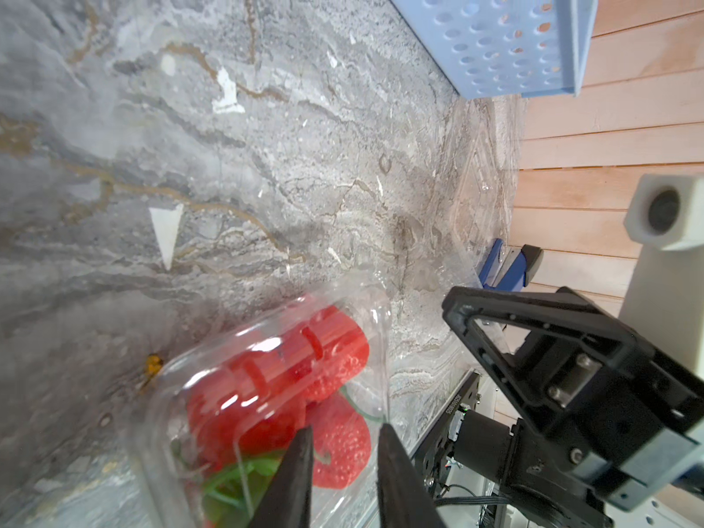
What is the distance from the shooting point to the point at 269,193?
4.74 inches

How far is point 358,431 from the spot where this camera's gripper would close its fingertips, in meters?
0.04

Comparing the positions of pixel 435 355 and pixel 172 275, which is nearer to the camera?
pixel 172 275

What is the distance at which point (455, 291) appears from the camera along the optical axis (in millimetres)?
175

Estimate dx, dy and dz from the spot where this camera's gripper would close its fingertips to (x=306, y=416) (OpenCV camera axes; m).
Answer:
(-0.015, 0.002, 0.016)

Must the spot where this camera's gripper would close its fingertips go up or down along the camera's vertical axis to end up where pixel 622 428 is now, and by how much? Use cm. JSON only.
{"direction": "down", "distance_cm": 1.9}

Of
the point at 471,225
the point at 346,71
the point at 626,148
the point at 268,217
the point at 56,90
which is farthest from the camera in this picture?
the point at 626,148

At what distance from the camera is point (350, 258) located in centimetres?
16.9

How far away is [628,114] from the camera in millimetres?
470

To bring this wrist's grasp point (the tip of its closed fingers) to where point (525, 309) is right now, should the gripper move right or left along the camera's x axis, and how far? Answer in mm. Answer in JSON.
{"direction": "right", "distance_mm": 94}

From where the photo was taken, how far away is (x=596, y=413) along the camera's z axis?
0.15 m

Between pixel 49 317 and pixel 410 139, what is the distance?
7.78 inches

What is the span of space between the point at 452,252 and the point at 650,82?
0.44 m

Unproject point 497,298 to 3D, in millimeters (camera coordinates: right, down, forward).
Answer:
(80, 18, 164)

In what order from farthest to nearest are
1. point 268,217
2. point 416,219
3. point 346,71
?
point 416,219 → point 346,71 → point 268,217

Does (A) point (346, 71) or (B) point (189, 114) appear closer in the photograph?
(B) point (189, 114)

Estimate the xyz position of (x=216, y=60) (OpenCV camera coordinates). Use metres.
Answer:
(-0.045, -0.063, 0.097)

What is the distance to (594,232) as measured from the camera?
20.39 inches

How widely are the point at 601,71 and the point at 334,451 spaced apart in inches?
25.38

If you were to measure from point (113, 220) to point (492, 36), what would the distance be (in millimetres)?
203

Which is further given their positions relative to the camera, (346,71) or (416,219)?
(416,219)

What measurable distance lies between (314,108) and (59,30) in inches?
3.29

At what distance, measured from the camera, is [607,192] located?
499 millimetres

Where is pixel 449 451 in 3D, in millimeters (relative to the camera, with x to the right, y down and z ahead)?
(122, 220, 369)

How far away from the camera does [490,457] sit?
34.0 cm

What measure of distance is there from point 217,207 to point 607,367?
181 millimetres

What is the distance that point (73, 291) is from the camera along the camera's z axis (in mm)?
77
